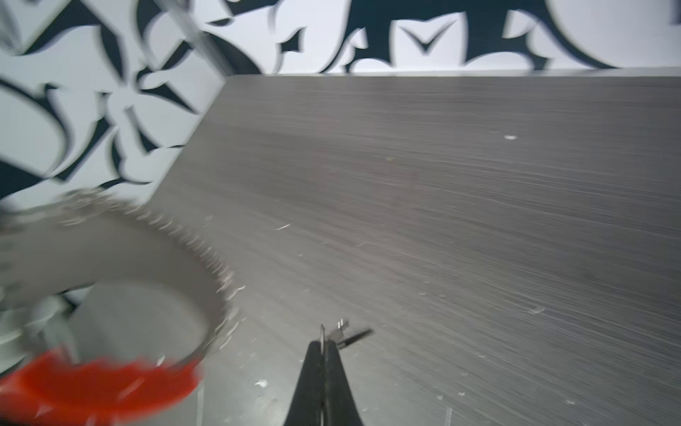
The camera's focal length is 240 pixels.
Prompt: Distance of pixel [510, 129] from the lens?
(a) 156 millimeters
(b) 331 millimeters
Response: (b) 331 millimeters

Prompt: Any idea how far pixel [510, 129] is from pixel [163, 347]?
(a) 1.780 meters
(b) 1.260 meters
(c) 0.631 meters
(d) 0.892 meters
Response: (c) 0.631 meters

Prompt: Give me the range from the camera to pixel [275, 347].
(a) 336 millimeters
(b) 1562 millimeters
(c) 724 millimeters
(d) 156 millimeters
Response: (a) 336 millimeters

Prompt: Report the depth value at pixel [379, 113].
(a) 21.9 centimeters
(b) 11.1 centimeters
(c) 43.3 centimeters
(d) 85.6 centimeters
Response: (c) 43.3 centimeters

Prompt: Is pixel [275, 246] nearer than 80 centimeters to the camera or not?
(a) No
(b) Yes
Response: (b) Yes

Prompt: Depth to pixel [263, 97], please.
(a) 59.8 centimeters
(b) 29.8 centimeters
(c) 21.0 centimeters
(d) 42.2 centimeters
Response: (a) 59.8 centimeters

